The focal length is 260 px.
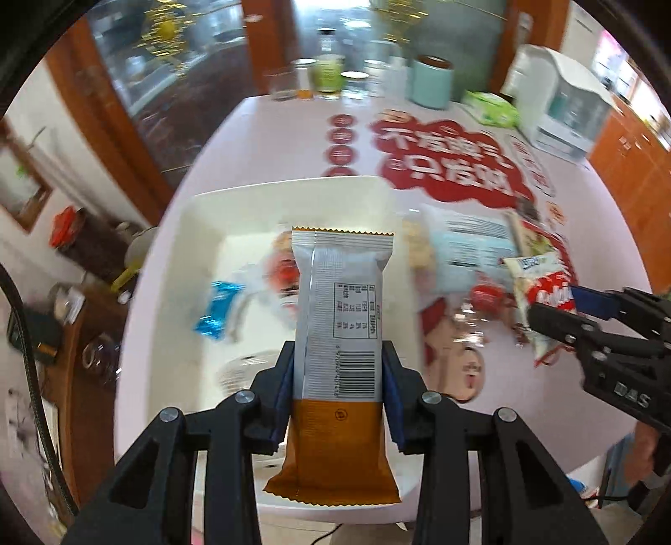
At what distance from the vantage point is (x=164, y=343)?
21.7 centimetres

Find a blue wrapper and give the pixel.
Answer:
[216, 315]

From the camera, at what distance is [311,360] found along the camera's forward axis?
0.097 m

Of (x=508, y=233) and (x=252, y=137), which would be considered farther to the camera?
(x=252, y=137)

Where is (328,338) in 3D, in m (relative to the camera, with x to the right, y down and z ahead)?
(-0.002, 0.021, 0.100)

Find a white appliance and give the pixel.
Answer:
(562, 109)

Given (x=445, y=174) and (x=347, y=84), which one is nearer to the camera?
(x=445, y=174)

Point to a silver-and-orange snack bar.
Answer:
(342, 294)

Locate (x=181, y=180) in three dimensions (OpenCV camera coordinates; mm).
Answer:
(-687, -470, 951)

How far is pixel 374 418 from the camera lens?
0.281ft

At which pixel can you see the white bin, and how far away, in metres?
[294, 197], 0.292 metres

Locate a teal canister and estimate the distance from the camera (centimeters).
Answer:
(432, 82), 44.2 centimeters

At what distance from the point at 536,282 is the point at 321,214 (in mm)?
255

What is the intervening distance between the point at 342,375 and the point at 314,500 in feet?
0.171

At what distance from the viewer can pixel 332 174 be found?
398mm

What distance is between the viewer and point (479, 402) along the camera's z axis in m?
0.241

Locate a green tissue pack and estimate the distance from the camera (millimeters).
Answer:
(491, 109), 442 millimeters

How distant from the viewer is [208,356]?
27.6 centimetres

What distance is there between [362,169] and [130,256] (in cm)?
129.8

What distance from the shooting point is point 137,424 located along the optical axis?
0.236 metres

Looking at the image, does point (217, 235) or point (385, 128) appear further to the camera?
point (385, 128)

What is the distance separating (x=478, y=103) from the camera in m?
0.457

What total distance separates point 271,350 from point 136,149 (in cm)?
108.5
